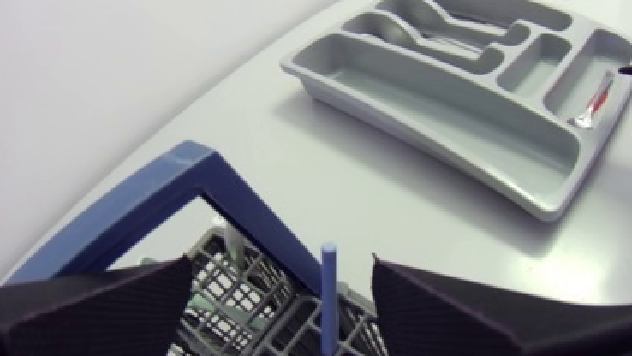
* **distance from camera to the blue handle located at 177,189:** 94 mm.
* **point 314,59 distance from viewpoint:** 478 mm.
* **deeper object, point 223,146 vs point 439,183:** Point 223,146.
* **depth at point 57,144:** 483 mm.
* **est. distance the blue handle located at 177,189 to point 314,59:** 415 mm.
